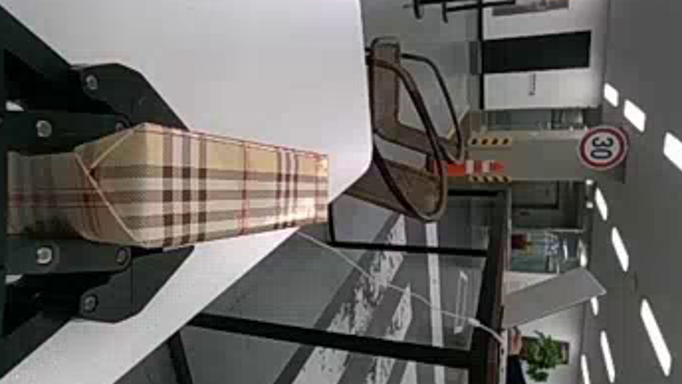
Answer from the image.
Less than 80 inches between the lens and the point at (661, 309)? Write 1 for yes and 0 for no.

0

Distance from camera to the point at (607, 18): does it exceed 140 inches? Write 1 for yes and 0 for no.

1

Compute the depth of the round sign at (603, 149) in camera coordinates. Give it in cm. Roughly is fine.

418 centimetres.

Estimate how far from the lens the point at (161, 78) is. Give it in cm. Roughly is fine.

26 centimetres.

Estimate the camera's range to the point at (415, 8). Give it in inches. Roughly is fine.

162 inches.

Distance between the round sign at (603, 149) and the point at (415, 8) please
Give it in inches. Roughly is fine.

93 inches.

